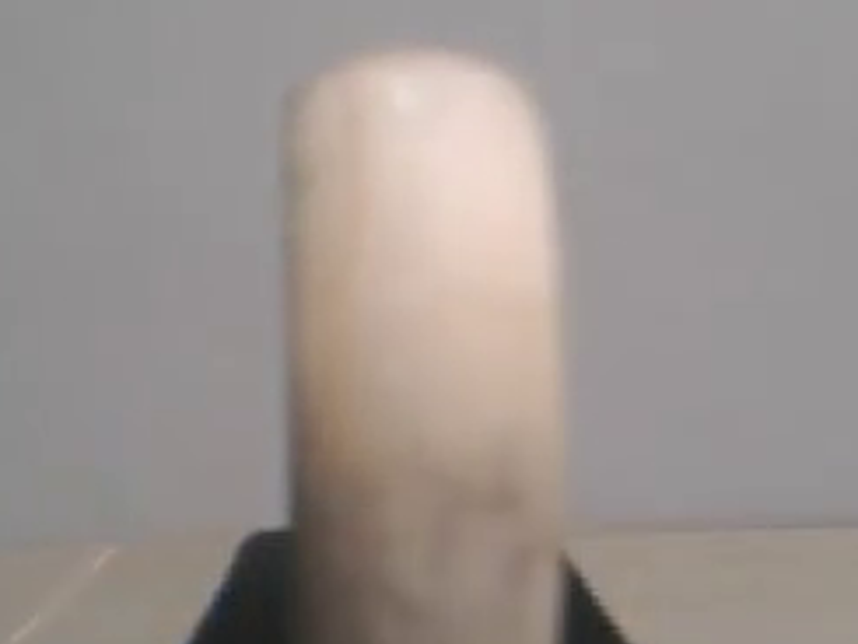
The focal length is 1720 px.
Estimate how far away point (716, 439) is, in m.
0.629
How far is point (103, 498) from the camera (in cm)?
86.7
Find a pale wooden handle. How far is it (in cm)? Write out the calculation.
Location: (425, 274)
Endpoints: (296, 568), (559, 564)
Size in pixels = √((559 - 296)² + (568 - 564)²) = 263 px
True size ≈ 1.1 cm
Depth = focal length × true size / size in pixels = 1720 × 1.1 / 263 = 7.2 cm
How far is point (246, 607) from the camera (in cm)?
10.5
